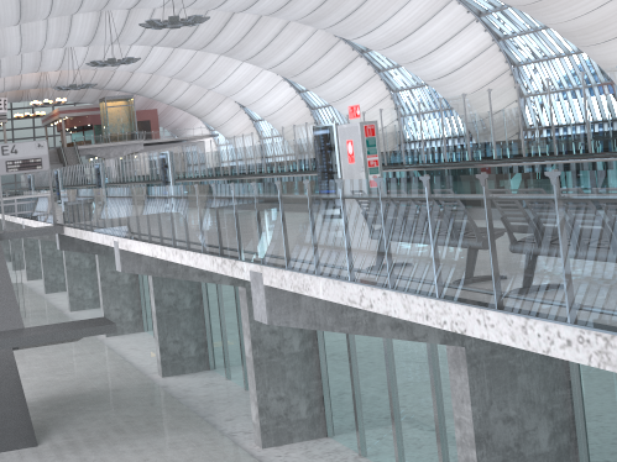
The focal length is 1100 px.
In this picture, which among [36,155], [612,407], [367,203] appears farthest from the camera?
[36,155]

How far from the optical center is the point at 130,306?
1724 inches

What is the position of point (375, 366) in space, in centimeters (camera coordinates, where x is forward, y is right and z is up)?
(2230, 131, -269)

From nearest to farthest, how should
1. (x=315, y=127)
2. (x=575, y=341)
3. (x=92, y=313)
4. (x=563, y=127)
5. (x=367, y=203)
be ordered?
(x=575, y=341) → (x=367, y=203) → (x=563, y=127) → (x=315, y=127) → (x=92, y=313)

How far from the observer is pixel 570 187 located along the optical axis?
7466 millimetres

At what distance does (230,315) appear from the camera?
31889mm

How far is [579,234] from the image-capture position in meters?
7.45

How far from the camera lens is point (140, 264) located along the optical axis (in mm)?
23679

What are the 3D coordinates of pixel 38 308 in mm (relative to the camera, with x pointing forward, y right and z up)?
(54772, -13566, -3902)

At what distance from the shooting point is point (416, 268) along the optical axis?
9.84m

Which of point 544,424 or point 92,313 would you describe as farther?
point 92,313

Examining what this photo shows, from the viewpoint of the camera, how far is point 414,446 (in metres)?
21.0

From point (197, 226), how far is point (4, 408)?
43.9ft

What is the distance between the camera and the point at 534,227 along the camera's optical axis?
26.1 ft

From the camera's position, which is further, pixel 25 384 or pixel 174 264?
pixel 25 384

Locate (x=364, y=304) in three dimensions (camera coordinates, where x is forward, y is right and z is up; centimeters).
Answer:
(1110, 55, -73)

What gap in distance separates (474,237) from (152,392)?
23.9 meters

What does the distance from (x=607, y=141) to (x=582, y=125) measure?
662 mm

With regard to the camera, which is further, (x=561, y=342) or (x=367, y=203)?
(x=367, y=203)

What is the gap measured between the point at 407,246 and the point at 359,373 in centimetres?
1349

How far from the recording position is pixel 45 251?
62124 millimetres

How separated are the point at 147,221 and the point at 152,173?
1109 inches

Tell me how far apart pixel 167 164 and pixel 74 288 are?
21.0m
